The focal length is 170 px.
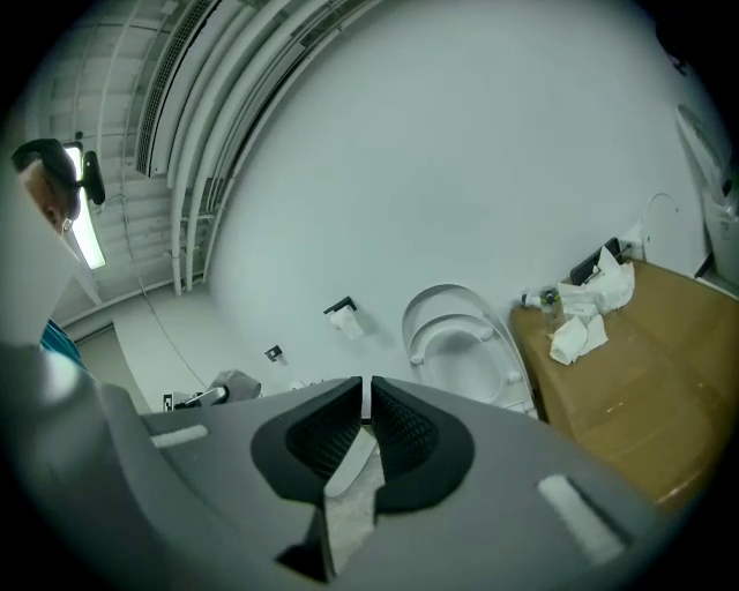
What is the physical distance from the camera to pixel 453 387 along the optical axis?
1.933 feet

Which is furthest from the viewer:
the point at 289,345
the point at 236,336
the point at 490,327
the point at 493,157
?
the point at 236,336

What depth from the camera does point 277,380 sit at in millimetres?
1945

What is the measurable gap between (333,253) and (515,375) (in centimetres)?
102.2

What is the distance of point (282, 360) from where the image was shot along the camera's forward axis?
1702mm

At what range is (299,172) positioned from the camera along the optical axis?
3.080 ft

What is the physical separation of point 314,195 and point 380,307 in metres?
0.772

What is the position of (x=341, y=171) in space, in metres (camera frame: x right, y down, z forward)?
(-0.129, -0.645, 0.832)

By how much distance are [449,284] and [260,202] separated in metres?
1.432

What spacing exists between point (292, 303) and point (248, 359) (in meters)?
1.695

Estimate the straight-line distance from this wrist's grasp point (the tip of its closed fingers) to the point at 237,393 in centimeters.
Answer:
31.8

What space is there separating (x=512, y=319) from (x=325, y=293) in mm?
1059

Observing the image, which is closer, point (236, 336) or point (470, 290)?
point (470, 290)

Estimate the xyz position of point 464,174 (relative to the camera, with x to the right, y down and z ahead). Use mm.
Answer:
(429, -496, 606)

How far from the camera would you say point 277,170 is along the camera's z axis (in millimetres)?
1005

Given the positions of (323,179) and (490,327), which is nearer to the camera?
(490,327)

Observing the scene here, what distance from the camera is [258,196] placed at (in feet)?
3.802

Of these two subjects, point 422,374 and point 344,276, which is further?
point 344,276

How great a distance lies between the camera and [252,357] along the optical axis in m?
2.106

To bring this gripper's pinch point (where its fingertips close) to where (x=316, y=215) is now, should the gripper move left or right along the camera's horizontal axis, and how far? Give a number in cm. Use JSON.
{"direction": "left", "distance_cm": 28.1}

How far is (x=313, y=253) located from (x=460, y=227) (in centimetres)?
84.3

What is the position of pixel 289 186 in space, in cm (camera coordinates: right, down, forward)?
(-50.2, -68.9, 100.2)

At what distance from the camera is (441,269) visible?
2.550 ft

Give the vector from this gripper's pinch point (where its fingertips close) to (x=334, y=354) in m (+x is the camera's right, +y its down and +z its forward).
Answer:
(-0.231, 0.451, 1.182)

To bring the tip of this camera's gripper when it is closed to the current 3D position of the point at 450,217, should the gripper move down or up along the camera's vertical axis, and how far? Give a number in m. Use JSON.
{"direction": "up", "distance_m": 0.374}

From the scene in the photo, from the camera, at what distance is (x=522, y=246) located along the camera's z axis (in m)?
0.582

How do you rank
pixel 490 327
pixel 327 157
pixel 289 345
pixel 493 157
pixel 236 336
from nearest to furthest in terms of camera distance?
1. pixel 490 327
2. pixel 493 157
3. pixel 327 157
4. pixel 289 345
5. pixel 236 336
